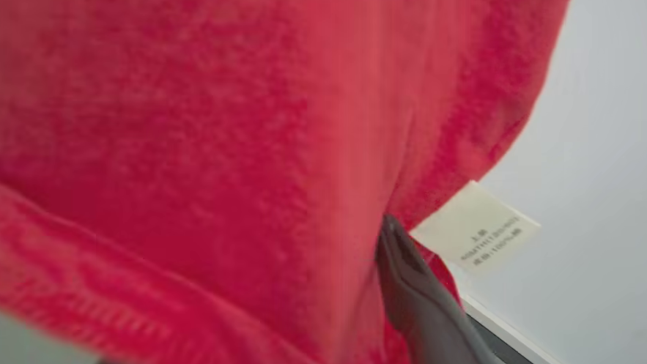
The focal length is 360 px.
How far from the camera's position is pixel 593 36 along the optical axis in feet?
1.34

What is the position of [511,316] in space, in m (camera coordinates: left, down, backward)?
(-0.312, 0.225, -0.589)

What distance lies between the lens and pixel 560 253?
50.5 centimetres

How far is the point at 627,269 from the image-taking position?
45.4 centimetres

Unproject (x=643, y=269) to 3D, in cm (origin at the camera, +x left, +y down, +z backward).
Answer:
(-39.9, 10.9, -44.1)

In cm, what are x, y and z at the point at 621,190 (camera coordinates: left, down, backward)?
(-35.8, 1.1, -43.4)

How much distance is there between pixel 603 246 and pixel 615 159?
11.8cm

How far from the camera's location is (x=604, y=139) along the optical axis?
0.43 m

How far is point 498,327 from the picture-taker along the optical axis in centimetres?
59.6

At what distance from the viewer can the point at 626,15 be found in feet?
1.25

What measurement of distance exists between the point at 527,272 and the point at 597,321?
108mm

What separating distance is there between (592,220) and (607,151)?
0.09 meters

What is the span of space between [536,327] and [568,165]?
0.893 ft

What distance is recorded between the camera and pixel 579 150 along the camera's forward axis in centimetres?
45.2

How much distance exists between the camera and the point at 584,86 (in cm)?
42.9

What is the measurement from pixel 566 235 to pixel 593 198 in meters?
0.07

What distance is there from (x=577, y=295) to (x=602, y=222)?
0.12m

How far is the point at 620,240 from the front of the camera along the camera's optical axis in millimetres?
450
